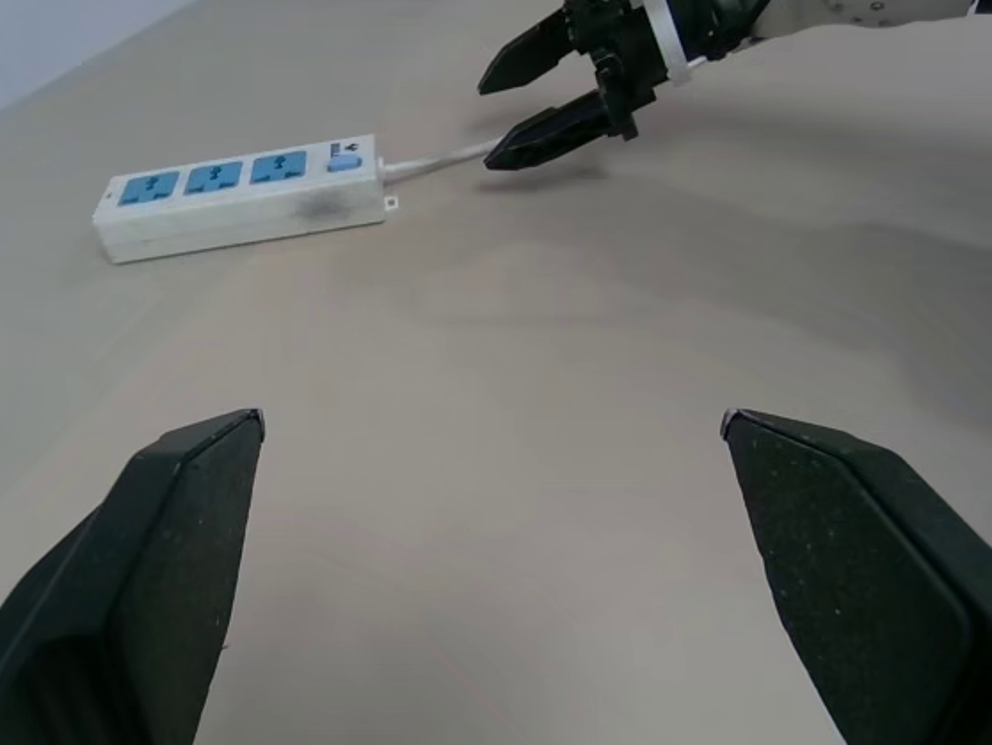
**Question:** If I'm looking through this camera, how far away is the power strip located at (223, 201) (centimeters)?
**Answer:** ~39.2 centimeters

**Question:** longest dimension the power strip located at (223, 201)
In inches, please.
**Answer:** ~6.5 inches

